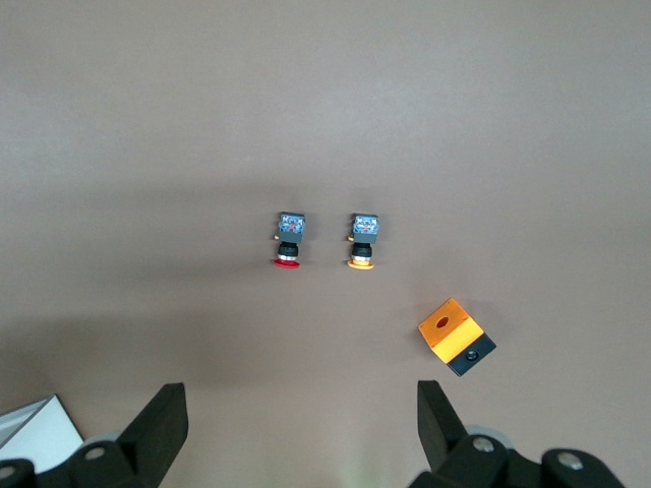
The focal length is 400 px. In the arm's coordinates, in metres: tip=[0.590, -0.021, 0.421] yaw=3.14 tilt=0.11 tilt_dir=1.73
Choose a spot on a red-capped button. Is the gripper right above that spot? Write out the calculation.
Red-capped button: at (289, 240)
Where the gripper would land: (312, 221)
Gap right in the picture ≈ -0.032 m
Gap up in the picture ≈ -0.022 m
Picture right, in the arm's axes = (cos(yaw), sin(yaw)) = (cos(3.14), sin(3.14)) = (-1.000, 0.002)
Picture up, in the arm's axes = (-sin(yaw), cos(yaw)) = (-0.002, -1.000)
Move = gap right × picture right + gap up × picture up = -0.032 × (-1.000, 0.002) + (-0.022) × (-0.002, -1.000) = (0.032, 0.022) m
Target = tip + move = (0.590, -0.021) + (0.032, 0.022) = (0.622, 0.001) m
Distance to move = √(0.032² + 0.022²) = 0.039 m
Lined up (within 0.02 m)? 0.039 ≥ 0.02, so no
